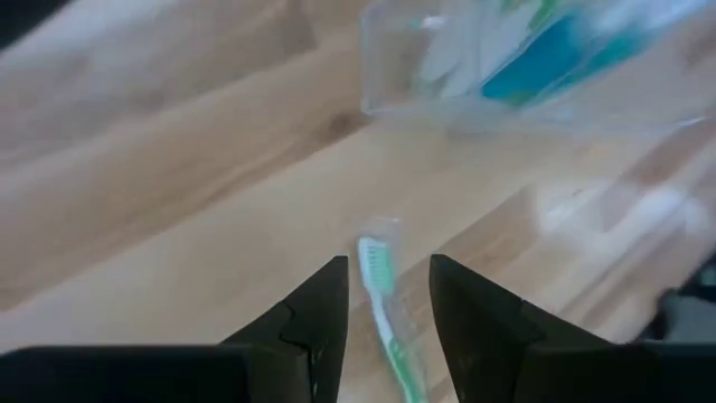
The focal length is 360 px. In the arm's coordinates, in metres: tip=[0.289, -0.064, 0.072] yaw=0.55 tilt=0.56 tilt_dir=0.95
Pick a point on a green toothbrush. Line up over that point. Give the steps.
Green toothbrush: pixel (378, 268)
Where the gripper would land: (299, 225)
Offset right in the image ~ 0.046 m
Offset up in the image ~ -0.030 m
Image right, in the arm's axes = (cos(yaw), sin(yaw)) = (cos(0.55), sin(0.55)) = (0.853, 0.523)
Image up, in the arm's axes = (-sin(yaw), cos(yaw)) = (-0.523, 0.853)
Move = offset right * image right + offset up * image up = 0.046 * (0.853, 0.523) + (-0.030) * (-0.523, 0.853) = (0.055, -0.002) m
New position = tip + move = (0.289, -0.064) + (0.055, -0.002) = (0.344, -0.066) m
Distance to move = sqrt(0.055**2 + (-0.002)**2) = 0.055 m
Lined up before moving (within 0.02 m)? 0.055 >= 0.02, so no
